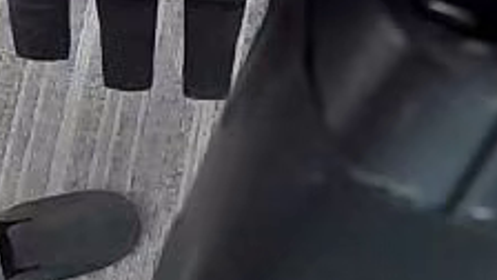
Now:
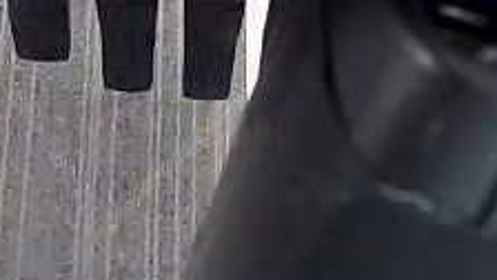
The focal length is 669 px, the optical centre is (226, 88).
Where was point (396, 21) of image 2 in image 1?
on the gripper
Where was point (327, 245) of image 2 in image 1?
on the gripper
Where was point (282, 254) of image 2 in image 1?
on the gripper
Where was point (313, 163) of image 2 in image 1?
on the gripper
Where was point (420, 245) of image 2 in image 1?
on the gripper
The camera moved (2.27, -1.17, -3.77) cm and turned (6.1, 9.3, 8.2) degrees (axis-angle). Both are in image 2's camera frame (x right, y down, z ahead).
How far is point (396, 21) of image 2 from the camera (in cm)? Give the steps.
Match in image 1: it moves with the camera, so can't triangulate
Estimated depth ≈ 5.2 cm
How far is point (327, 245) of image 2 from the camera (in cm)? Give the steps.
Match in image 1: it moves with the camera, so can't triangulate
Estimated depth ≈ 6.1 cm
